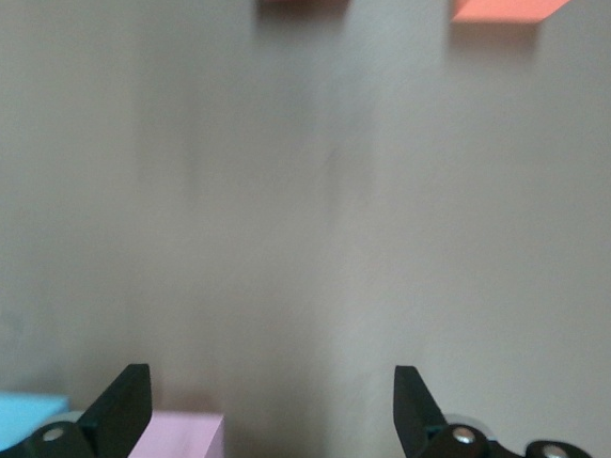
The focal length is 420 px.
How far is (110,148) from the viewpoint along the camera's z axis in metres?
0.293

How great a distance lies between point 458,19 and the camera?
28.2 centimetres

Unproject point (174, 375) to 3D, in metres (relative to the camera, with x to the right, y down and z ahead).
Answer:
(-0.097, 0.109, 0.303)

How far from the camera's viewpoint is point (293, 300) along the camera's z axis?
0.297m

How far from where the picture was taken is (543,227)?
28.9 cm

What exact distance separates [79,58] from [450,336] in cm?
33.0

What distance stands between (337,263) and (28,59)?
0.867 feet

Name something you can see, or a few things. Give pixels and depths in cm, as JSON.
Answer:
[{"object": "pink block", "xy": [172, 446], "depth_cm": 26.5}]

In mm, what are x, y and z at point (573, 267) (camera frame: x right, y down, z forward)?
(187, 27, 291)

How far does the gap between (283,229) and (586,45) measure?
0.240 metres

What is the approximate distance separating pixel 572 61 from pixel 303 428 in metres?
0.319

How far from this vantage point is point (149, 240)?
0.297 meters

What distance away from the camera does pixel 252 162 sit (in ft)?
0.956

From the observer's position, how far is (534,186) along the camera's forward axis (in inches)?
11.34

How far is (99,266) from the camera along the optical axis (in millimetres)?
299
